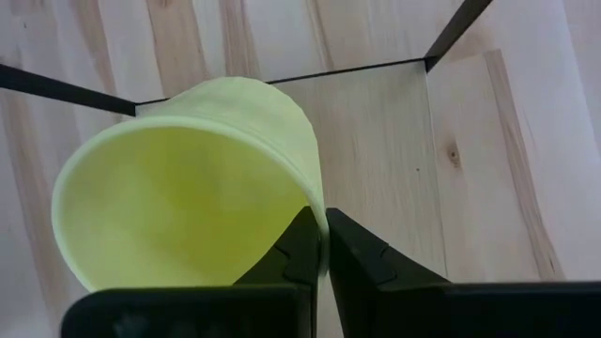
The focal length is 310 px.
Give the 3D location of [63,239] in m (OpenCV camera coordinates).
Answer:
(-0.078, 0.024, 0.100)

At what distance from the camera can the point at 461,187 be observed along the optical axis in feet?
0.740

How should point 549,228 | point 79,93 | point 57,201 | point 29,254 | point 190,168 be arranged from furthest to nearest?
1. point 29,254
2. point 549,228
3. point 79,93
4. point 190,168
5. point 57,201

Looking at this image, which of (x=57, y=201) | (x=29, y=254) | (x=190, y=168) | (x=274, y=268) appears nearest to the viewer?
(x=274, y=268)

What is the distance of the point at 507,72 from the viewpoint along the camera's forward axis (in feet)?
0.718

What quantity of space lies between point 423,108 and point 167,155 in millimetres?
147

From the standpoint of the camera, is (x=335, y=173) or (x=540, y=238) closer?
(x=335, y=173)

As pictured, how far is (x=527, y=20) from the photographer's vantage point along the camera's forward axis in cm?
21.6

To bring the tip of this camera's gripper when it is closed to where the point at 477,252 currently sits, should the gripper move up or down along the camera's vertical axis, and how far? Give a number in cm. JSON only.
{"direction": "down", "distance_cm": 4.4}

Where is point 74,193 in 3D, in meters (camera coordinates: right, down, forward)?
(-0.074, 0.008, 0.099)

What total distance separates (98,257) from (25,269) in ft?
0.901

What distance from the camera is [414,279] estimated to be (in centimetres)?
6.1

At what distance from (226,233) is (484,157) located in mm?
191

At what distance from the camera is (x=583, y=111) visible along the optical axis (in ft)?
0.692

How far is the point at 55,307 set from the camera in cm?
28.8

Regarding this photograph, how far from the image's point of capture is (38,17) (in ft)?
0.931

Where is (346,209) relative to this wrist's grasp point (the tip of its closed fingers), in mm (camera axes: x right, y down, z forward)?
(20, 8, 88)

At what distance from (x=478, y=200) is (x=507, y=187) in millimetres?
22

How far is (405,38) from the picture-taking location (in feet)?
0.756

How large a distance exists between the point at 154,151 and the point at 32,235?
0.881 ft

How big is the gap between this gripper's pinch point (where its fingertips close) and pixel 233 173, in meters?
0.058

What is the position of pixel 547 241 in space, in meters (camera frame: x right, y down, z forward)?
(0.177, 0.053, 0.216)

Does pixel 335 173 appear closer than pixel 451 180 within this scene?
Yes

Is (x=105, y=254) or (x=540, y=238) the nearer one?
(x=105, y=254)

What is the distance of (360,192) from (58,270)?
0.294 meters

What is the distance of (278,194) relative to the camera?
14.2 centimetres

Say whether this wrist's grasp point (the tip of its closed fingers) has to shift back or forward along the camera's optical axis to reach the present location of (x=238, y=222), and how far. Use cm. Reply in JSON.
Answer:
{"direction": "forward", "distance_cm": 3.8}
